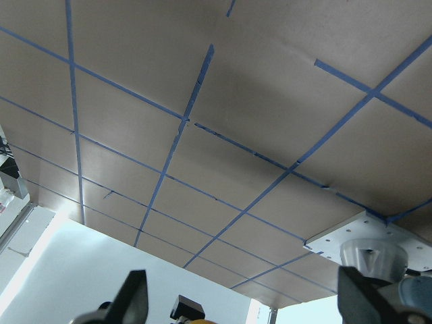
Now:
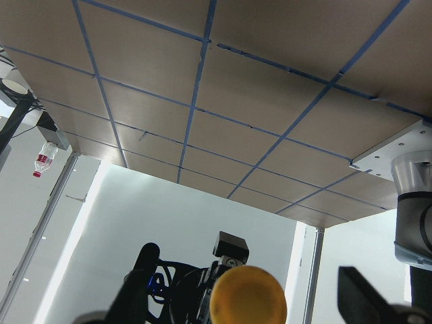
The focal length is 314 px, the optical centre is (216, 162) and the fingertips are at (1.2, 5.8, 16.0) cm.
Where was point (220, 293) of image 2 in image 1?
out of view
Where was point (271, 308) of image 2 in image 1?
out of view
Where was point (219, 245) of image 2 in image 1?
[178, 307]
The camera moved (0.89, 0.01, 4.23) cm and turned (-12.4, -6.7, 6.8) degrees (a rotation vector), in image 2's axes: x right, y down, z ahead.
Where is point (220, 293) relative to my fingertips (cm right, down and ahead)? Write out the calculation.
Same point in image 1: out of view, so can't triangulate
Depth: about 15.2 cm
Right of the camera = (x - centre x) * depth / focal length = (220 - 216) * 15.2 / 314 = 0.2 cm
Down from the camera = (y - centre y) * depth / focal length = (293 - 162) * 15.2 / 314 = 6.3 cm
Offset = (right, down, depth) - fingertips = (0.2, 6.3, 15.2) - (1.2, 5.8, 16.0) = (-1.0, 0.5, -0.8) cm
Between the fingers? yes
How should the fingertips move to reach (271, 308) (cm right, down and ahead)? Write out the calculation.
Same point in image 1: out of view, so can't triangulate
Depth: about 15.1 cm
Right of the camera = (x - centre x) * depth / focal length = (271 - 216) * 15.1 / 314 = 2.6 cm
Down from the camera = (y - centre y) * depth / focal length = (308 - 162) * 15.1 / 314 = 7.0 cm
Offset = (right, down, depth) - fingertips = (2.6, 7.0, 15.1) - (1.2, 5.8, 16.0) = (1.4, 1.2, -0.9) cm
Between the fingers? maybe
